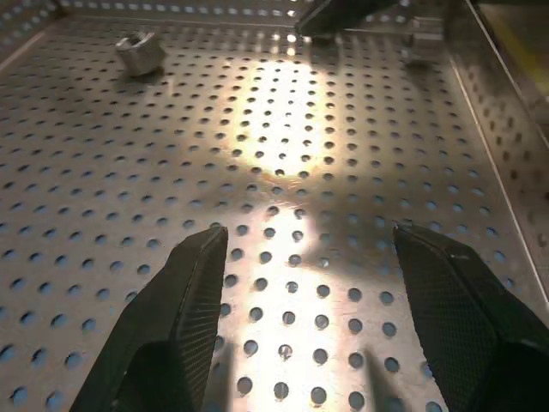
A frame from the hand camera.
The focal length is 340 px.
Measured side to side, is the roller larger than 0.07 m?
no

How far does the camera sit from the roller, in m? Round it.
around 0.28 m

